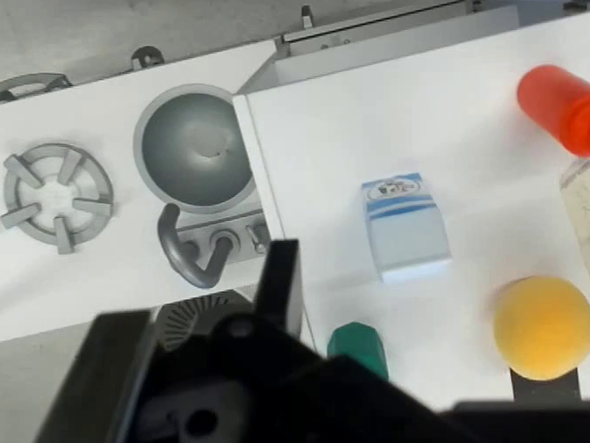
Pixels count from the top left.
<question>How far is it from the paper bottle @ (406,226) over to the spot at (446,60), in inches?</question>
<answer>4.9 inches.</answer>
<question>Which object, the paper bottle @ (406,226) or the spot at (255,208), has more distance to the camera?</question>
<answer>The spot at (255,208).</answer>
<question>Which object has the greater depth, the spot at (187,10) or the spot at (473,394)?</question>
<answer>The spot at (187,10).</answer>
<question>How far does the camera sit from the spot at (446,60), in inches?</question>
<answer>15.6 inches.</answer>
